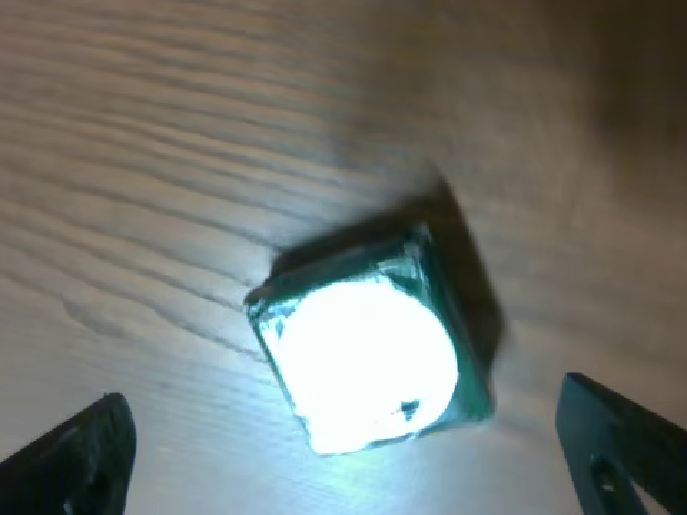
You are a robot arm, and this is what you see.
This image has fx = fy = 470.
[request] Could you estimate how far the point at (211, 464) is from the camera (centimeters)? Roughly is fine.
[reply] 21 cm
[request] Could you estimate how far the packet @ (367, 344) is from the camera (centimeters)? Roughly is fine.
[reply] 14 cm
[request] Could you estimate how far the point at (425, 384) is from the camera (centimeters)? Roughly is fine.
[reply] 14 cm
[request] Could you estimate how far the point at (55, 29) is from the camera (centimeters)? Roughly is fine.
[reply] 16 cm
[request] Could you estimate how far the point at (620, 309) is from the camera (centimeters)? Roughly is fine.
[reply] 15 cm
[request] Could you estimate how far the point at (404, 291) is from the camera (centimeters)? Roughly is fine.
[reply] 14 cm
